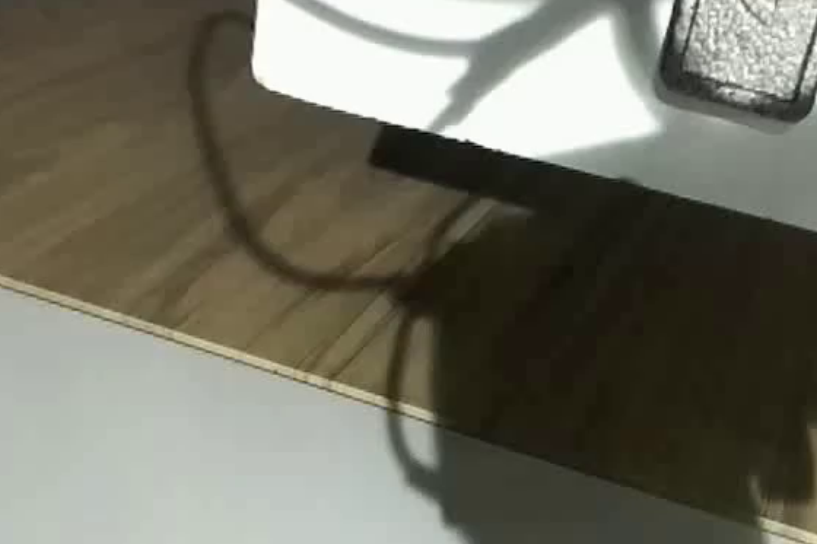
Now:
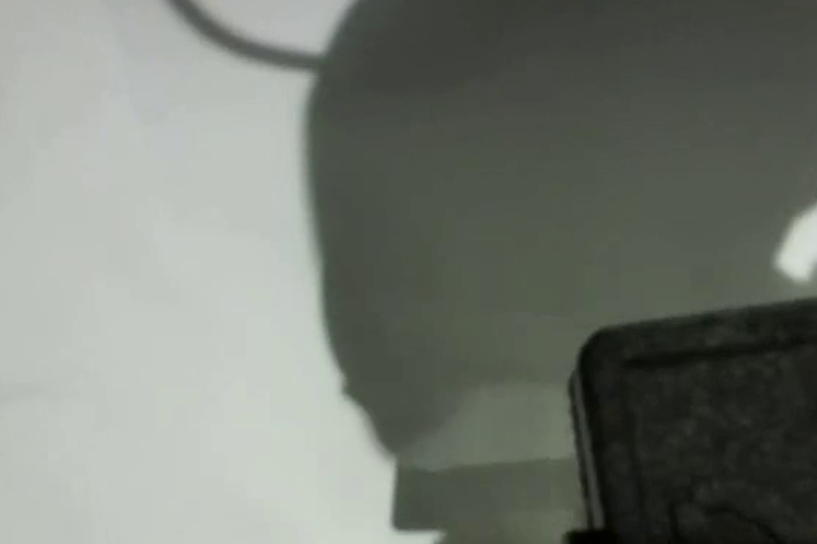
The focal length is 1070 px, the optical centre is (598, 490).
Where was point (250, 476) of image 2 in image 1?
out of view
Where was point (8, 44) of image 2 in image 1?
[121, 517]
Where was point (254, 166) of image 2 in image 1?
out of view
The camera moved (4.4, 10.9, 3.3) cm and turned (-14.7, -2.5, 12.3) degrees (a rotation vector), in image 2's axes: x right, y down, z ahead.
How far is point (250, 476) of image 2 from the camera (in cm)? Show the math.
Match in image 1: out of view, so can't triangulate
Depth ≈ 28.8 cm
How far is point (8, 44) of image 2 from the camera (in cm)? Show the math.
Match in image 1: (121, 517)
Lens distortion: small
Without the rotation = (121, 517) rotated by (14.7, 2.5, -12.3) degrees = (157, 340)
Shift in y = 340 - 44 = 296 px
Pixels from centre = 340 - 490 = -150 px
Depth = (focal length × move down - pixels from centre × move ahead) / shift = (1070 × 10.9 - (-150) × 3.3) / 296 = (11663 - (-495)) / 296 = 12158 / 296 = 41.1 cm
